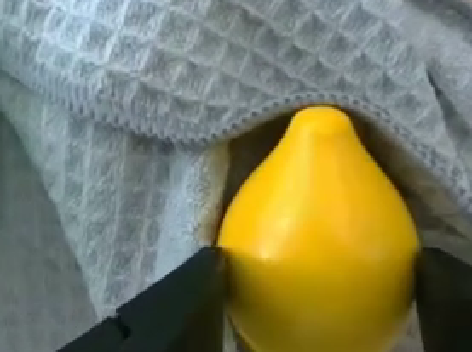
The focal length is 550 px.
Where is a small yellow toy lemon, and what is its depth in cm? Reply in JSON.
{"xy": [317, 240], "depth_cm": 9.6}
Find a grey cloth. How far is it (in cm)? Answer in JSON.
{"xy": [181, 2], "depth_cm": 10.3}
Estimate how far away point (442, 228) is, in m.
0.126
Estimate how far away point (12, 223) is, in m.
0.136
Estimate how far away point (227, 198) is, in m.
0.115
